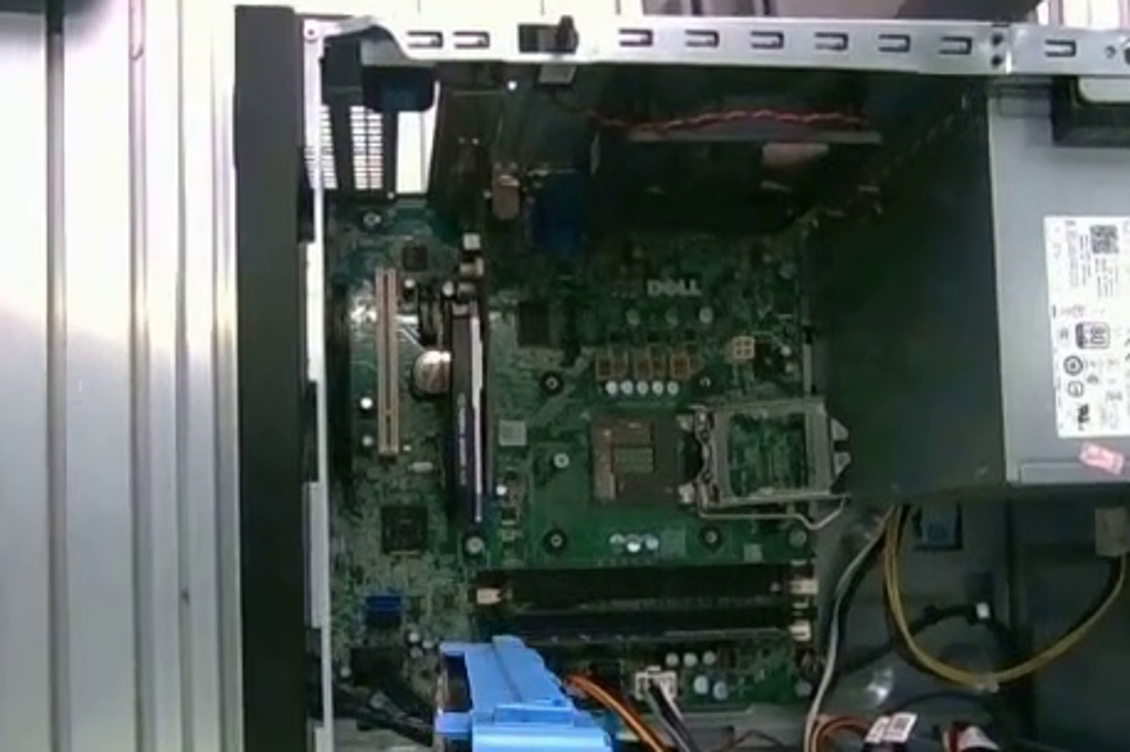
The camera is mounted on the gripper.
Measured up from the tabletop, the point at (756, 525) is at 19 millimeters.
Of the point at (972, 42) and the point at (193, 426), the point at (972, 42) is higher.
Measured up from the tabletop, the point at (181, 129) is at 0 millimeters.
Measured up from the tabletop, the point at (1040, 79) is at 168 millimeters.
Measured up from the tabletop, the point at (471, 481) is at 91 millimeters.
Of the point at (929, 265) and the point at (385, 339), the point at (929, 265) is higher.
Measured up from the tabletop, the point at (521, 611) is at 30 millimeters.
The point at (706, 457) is 25 millimeters above the tabletop.
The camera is 480 millimeters above the tabletop.
